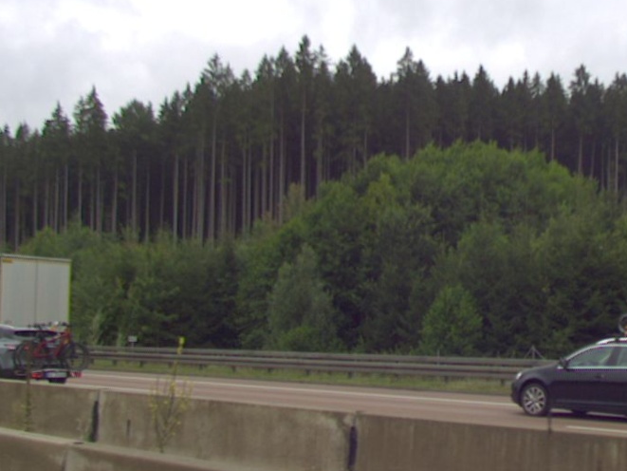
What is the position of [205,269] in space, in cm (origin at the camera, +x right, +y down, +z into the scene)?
(-855, 271, 7814)

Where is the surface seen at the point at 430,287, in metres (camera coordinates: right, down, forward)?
(6.05, 2.59, 48.33)

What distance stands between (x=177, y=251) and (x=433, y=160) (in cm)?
2491

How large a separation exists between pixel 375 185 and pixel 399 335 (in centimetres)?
1753

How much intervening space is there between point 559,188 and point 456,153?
25.3 ft

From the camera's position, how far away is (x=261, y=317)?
202ft

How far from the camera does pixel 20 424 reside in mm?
10325

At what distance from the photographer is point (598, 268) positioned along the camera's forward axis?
136ft

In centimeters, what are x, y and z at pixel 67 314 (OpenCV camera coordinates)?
(-806, 260, 3256)

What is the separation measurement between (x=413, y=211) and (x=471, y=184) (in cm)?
469

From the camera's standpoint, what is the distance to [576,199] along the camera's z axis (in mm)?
63042

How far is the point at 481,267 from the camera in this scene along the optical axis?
148 ft

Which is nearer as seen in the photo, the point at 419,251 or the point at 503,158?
the point at 419,251

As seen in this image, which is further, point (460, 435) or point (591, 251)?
point (591, 251)

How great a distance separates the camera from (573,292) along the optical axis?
133ft

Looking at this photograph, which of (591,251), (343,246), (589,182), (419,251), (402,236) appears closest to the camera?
(591,251)

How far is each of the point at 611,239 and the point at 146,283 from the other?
114 ft

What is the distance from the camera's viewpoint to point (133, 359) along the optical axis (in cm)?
2280

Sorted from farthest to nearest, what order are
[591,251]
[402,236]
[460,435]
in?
[402,236], [591,251], [460,435]

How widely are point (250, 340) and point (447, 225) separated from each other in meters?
14.9

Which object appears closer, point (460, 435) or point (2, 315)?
point (460, 435)

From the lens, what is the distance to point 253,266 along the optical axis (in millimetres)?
66759

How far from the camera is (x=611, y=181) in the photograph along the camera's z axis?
49.6 meters
